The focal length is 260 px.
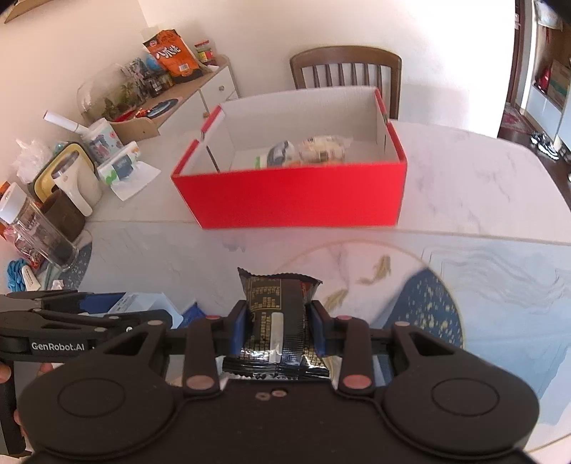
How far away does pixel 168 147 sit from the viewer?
1.939 ft

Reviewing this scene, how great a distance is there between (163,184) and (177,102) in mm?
425

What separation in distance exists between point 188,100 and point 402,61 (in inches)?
33.76

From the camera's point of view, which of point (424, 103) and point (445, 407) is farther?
point (424, 103)

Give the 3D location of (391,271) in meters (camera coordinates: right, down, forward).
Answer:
(0.131, 0.033, 0.292)

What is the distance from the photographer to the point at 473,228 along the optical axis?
0.30 metres

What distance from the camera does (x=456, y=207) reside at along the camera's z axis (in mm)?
323

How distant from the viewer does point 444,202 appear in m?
0.33

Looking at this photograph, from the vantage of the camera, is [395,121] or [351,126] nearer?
[351,126]

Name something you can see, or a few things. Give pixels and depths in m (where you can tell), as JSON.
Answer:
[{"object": "box", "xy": [303, 195], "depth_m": 0.299}, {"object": "black snack packet", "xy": [277, 314], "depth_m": 0.125}, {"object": "patterned blue mat", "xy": [464, 286], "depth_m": 0.257}, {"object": "jar", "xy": [39, 228]}]

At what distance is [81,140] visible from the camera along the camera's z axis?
57.5 cm

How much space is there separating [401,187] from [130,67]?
114.1 centimetres

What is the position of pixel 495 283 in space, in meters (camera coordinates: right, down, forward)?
(0.267, 0.049, 0.246)

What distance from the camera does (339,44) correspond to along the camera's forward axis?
2.733ft

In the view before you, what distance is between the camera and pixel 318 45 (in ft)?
2.82

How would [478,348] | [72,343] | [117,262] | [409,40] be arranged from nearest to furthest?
[72,343] < [478,348] < [117,262] < [409,40]

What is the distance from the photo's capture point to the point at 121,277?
0.37m

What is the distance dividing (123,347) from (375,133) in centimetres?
47.7
